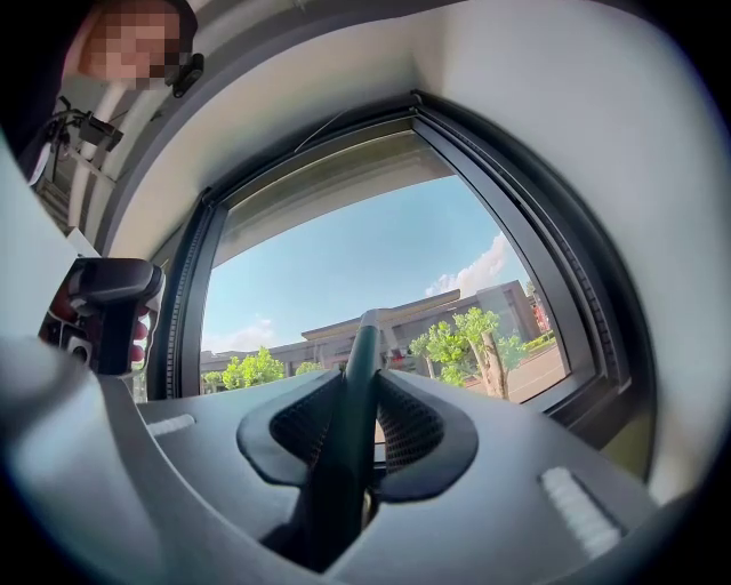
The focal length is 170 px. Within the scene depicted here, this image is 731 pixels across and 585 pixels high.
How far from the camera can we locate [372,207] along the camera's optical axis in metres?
0.471

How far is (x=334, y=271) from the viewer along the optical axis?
443 millimetres

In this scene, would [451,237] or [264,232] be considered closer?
[451,237]

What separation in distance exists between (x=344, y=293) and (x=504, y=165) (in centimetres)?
41.0

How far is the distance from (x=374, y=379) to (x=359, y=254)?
37.0 centimetres

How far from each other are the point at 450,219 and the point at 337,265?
306 mm

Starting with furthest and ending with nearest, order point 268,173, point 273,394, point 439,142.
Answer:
point 268,173 > point 439,142 > point 273,394

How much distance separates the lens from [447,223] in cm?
37.9

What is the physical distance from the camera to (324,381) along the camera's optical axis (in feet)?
0.271

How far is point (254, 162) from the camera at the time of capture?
0.430 metres

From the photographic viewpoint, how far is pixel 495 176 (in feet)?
0.740

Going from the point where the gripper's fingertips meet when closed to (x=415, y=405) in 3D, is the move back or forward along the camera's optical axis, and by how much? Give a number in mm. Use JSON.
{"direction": "back", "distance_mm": 41}

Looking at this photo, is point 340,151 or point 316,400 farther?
point 340,151

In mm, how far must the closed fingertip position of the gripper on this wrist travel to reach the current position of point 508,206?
336

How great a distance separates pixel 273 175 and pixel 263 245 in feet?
0.776

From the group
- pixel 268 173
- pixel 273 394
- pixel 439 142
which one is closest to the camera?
pixel 273 394

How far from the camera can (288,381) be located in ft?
0.251

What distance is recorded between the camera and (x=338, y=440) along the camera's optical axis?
68mm

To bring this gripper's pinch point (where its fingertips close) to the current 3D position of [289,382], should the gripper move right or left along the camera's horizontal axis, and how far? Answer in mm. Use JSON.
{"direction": "left", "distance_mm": 28}

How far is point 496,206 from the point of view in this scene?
0.829 feet

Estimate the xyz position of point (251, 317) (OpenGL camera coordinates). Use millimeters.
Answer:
(-313, -81, -443)

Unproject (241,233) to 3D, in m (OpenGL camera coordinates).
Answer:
(-0.442, 0.203, -0.547)

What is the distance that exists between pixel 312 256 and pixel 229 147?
521 mm

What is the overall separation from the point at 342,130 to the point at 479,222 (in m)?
0.440

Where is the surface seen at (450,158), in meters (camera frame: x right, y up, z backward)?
(0.209, 0.308, -0.326)

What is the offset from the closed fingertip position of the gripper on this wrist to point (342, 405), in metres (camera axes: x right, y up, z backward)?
(-0.004, -0.012, 0.021)
